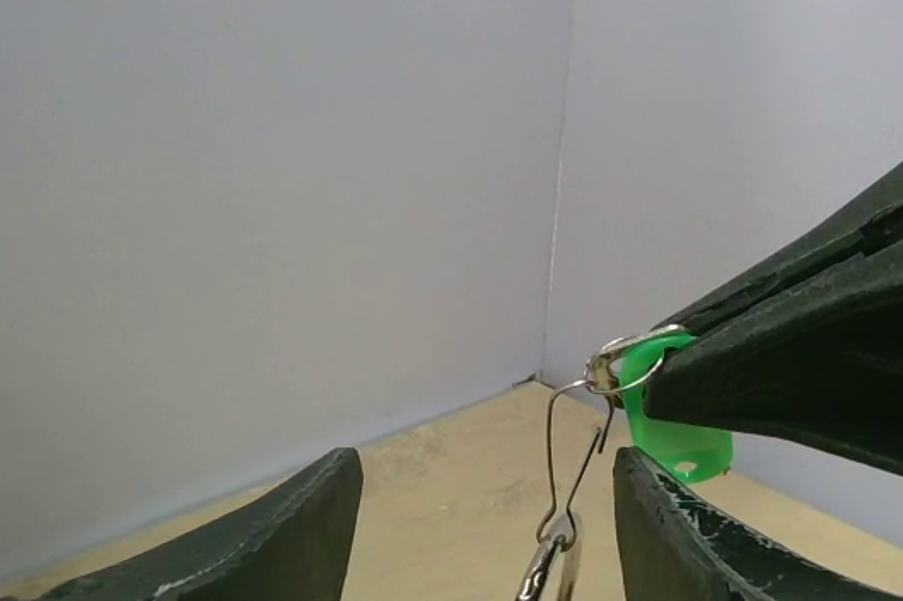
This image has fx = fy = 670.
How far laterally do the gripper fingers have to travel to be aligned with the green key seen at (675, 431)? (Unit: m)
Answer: right by 0.04
